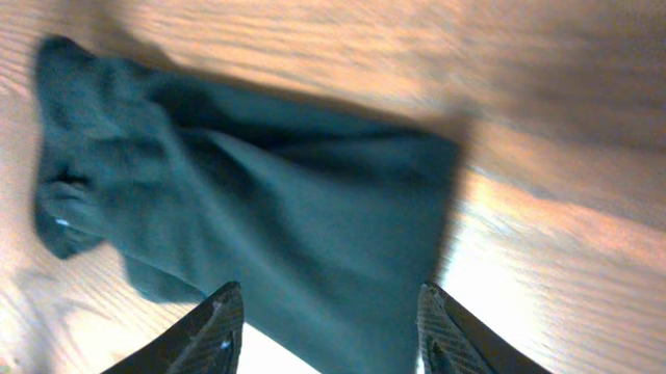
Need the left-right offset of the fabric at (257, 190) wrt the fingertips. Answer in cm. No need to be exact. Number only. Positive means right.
-4
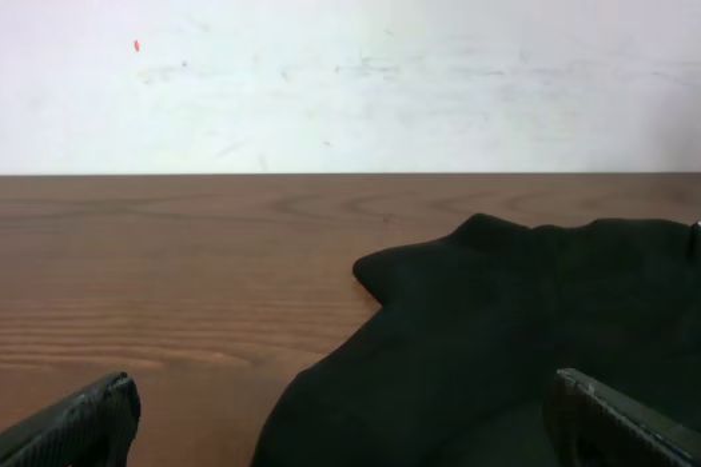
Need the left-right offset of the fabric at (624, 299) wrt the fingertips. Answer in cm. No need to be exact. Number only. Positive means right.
25
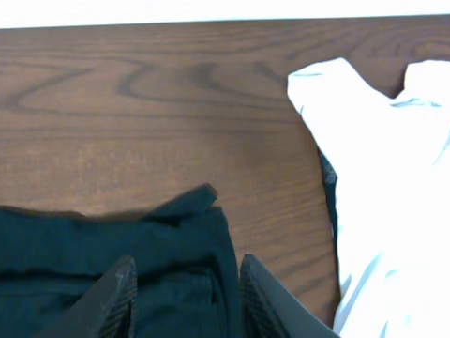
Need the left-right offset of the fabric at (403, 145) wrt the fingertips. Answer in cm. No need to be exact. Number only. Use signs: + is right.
22
